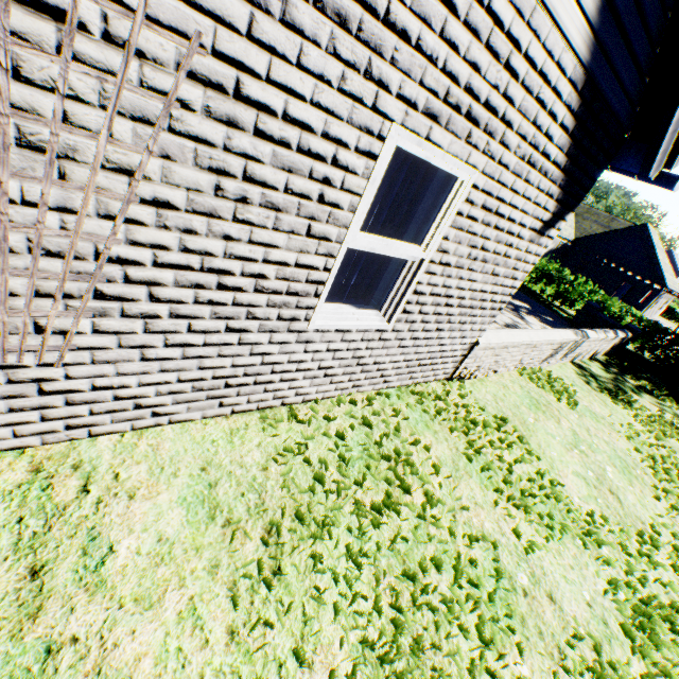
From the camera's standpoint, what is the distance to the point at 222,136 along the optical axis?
5.53ft

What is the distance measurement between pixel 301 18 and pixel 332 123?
46cm

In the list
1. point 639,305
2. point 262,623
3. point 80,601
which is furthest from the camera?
point 639,305

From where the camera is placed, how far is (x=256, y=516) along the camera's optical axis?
7.87 ft

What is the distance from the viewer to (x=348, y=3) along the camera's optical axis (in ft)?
5.29

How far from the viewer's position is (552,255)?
38.7m

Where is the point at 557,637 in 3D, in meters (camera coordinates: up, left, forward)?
(-2.36, -1.73, 2.69)

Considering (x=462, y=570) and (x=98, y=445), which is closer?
(x=98, y=445)

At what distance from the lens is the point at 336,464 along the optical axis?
3039 millimetres

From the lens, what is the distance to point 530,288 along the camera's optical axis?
22078mm

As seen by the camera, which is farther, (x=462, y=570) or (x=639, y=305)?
(x=639, y=305)

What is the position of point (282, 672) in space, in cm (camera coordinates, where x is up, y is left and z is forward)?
(-178, 30, 181)

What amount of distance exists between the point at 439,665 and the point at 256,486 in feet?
5.47

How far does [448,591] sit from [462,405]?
101 inches

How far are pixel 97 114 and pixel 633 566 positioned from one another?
572cm

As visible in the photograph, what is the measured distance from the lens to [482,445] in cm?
418

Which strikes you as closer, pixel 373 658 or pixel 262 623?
pixel 262 623

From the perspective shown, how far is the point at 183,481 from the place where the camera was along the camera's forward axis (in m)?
2.42

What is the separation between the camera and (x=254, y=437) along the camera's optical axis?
119 inches

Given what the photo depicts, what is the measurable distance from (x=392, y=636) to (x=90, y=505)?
2.07m

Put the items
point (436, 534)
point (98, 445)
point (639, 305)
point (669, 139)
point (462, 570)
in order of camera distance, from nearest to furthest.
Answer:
point (98, 445) → point (462, 570) → point (436, 534) → point (669, 139) → point (639, 305)

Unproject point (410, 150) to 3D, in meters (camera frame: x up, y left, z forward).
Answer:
(1.28, -0.48, 2.29)

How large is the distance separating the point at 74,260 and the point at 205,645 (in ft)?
6.83
